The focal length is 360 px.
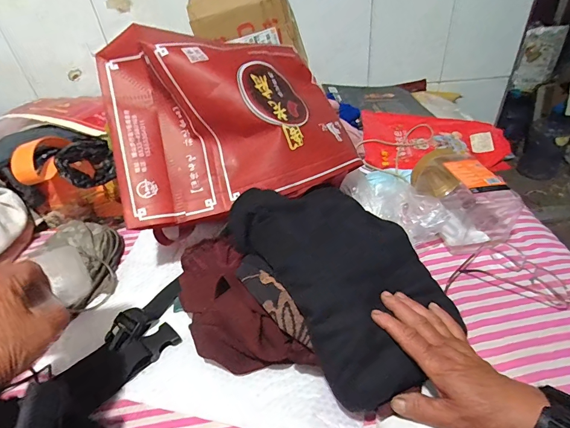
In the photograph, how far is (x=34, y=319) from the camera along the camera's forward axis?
0.308 metres

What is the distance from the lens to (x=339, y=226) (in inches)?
16.98

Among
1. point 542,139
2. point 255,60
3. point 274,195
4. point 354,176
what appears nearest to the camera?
point 274,195

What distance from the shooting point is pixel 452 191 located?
0.591 metres

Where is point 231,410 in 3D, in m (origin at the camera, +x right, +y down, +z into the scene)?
(-0.057, 0.216, 0.391)

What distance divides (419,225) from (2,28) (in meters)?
0.934

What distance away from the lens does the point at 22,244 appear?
0.630 meters

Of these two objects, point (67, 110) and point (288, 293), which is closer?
point (288, 293)

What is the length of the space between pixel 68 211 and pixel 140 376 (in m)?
0.349

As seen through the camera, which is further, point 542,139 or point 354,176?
point 542,139

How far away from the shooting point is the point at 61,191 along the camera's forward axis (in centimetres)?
63.3

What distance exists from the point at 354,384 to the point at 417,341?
0.073m

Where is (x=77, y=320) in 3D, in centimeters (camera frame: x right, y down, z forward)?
(-28.3, 14.7, 51.4)

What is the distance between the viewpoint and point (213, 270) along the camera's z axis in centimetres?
49.8

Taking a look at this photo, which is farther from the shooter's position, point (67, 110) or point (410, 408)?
point (67, 110)

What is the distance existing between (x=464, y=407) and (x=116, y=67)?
57.3 cm

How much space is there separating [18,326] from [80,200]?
1.266 ft

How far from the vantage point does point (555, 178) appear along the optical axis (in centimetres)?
153.0

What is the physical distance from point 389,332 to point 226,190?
28.4cm

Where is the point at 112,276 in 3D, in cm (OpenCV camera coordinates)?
(-25.5, 9.4, 55.7)

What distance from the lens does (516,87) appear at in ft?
5.454

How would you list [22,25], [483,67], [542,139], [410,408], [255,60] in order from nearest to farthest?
[410,408], [255,60], [22,25], [483,67], [542,139]

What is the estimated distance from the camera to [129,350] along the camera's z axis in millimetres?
450
